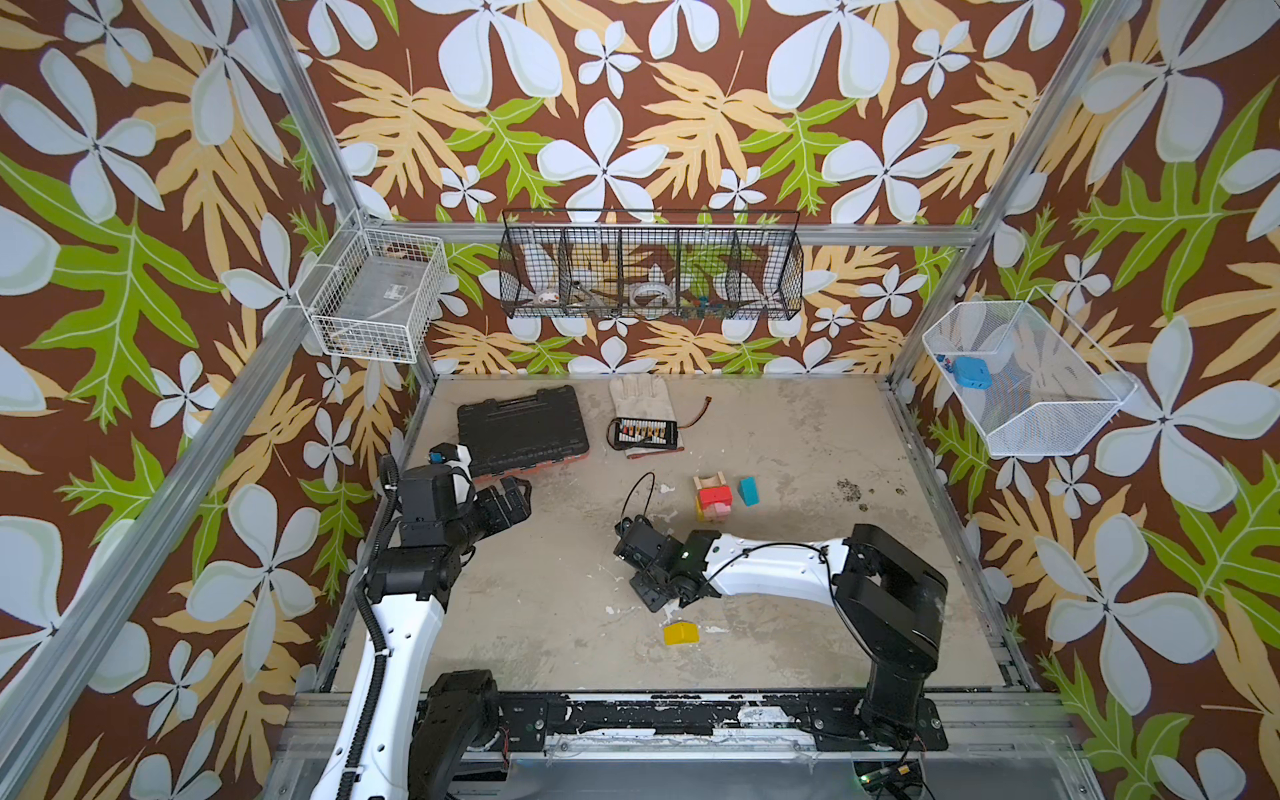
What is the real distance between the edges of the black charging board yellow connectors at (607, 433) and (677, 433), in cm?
15.7
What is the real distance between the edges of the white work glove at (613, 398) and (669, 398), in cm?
13.4
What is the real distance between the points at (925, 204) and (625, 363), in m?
0.705
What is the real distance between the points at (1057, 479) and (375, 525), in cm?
124.6
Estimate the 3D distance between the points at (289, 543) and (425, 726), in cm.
36.6
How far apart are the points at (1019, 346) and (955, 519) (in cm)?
38.4
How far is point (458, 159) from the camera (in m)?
0.853
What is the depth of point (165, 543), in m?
0.524
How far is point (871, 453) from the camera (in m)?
1.091
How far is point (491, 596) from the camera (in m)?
0.888
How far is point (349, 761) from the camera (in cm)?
40.0
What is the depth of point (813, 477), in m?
1.052
